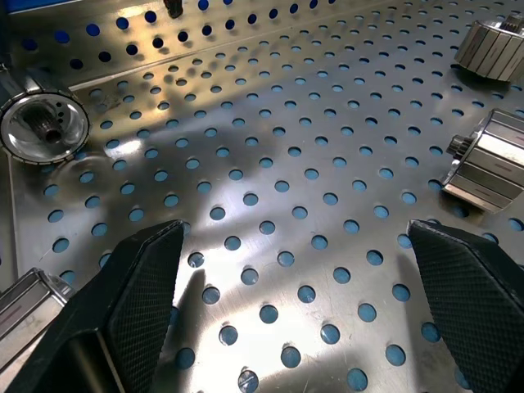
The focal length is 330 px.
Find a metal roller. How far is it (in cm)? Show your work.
Pixel: (490, 52)
Endpoints: (489, 21), (489, 78)
Size in pixels = 78 - 21 = 57 px
Physical size: about 2.6 cm
Depth = focal length * physical size / size in pixels = 330 * 2.6 / 57 = 15.1 cm
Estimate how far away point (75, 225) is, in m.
0.12
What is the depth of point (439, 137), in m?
0.15
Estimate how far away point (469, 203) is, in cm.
12.8
